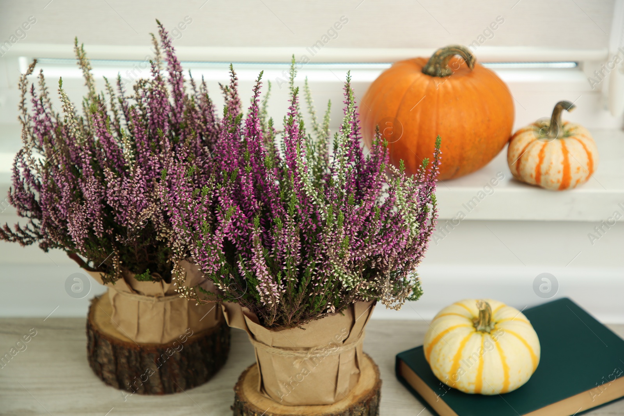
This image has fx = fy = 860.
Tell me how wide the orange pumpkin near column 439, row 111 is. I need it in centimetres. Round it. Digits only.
16
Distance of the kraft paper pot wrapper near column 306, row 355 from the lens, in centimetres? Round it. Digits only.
74
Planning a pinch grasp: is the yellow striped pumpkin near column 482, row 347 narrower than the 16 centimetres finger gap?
yes
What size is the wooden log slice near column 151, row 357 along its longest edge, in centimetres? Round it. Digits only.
14
